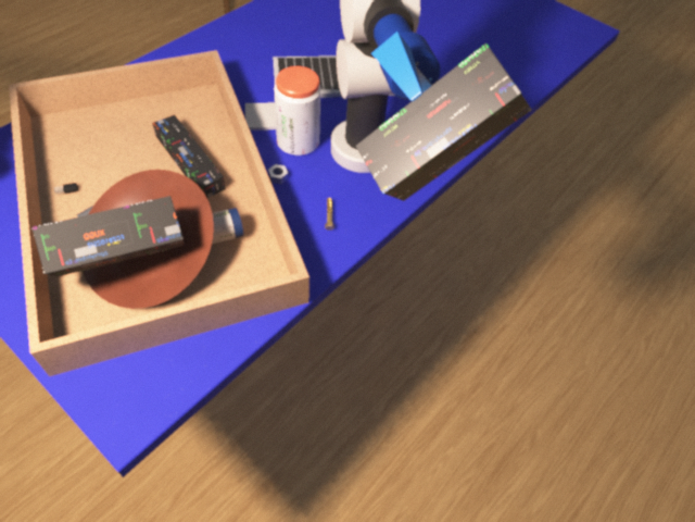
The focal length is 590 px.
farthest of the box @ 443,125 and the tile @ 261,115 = the tile
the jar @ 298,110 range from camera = 107.1 cm
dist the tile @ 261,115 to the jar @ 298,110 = 17.4 cm
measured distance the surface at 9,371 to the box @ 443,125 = 152.4 cm
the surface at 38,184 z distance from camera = 107.9 cm
